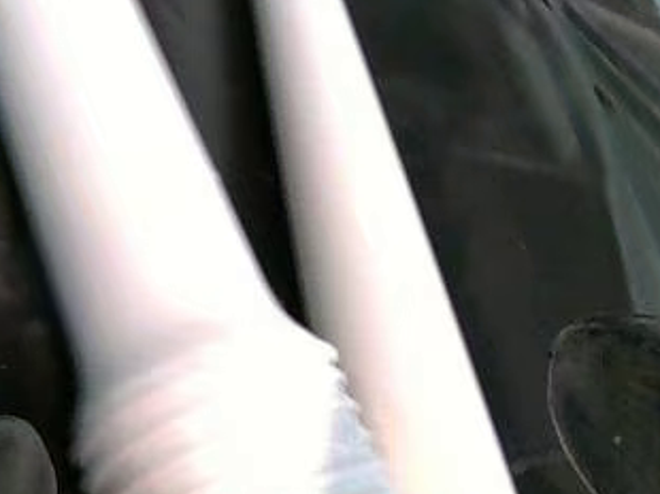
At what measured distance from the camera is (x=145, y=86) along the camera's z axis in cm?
13.1

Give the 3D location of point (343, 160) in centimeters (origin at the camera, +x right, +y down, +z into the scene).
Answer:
(0.2, -1.4, 14.8)

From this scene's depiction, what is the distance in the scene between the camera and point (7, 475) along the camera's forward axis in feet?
0.290

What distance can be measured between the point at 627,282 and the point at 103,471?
11.4 centimetres

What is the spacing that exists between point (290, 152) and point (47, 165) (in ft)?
0.147

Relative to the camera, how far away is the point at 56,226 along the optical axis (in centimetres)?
12.1

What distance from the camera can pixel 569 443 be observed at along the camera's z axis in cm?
10.2

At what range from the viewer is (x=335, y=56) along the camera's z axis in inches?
6.25

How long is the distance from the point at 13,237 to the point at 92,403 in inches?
1.34

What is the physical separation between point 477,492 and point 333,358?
0.028 m

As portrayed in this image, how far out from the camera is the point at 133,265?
0.383 ft

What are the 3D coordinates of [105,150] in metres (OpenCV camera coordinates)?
(-0.033, -0.014, 0.123)

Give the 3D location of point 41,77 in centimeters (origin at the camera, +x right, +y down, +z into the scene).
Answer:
(-4.3, -2.5, 12.6)

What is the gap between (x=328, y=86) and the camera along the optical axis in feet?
0.509

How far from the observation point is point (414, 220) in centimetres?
14.8

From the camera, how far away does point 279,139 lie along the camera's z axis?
0.509ft
